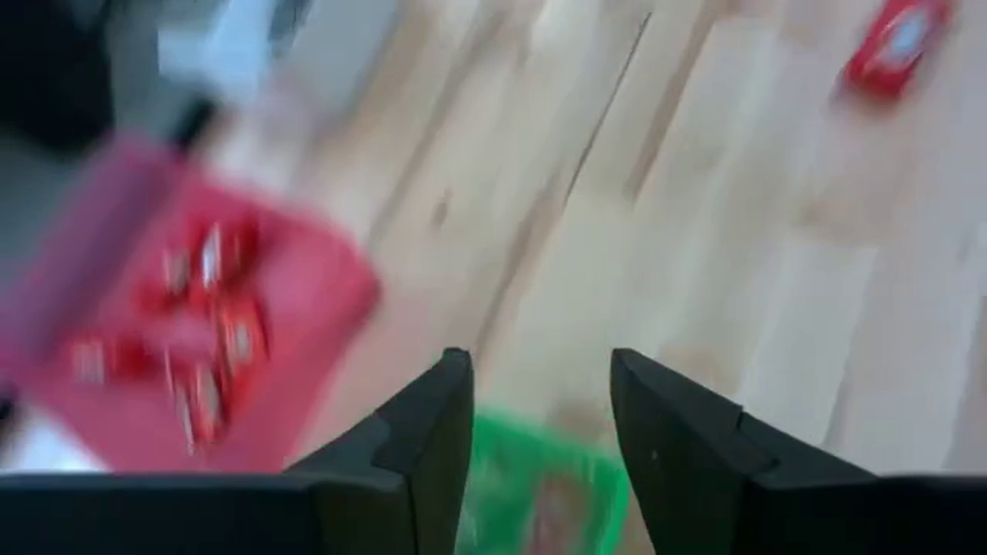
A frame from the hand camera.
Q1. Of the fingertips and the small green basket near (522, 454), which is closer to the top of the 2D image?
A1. the fingertips

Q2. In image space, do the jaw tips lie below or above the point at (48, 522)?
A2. above

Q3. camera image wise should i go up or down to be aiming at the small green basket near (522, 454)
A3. down

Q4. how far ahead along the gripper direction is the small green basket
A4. 107 mm

